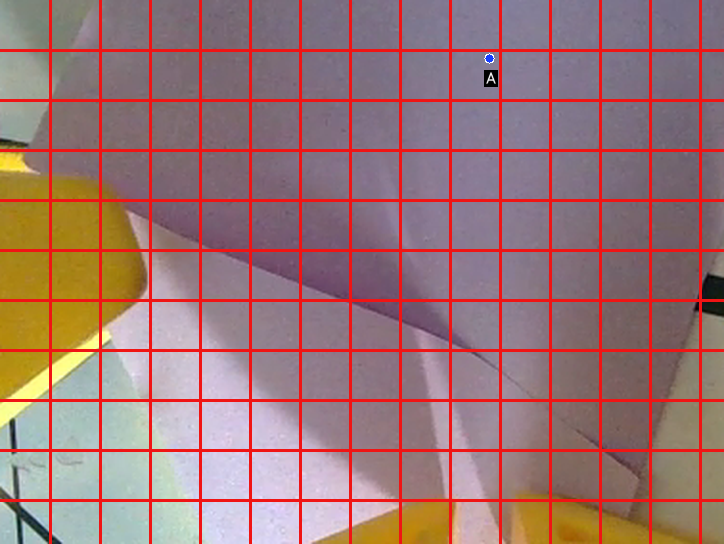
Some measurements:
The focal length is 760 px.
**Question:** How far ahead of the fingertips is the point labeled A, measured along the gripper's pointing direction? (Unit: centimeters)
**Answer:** 2.2 cm

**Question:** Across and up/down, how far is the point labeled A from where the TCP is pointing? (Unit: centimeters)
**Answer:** 0.0 cm right, 5.3 cm up

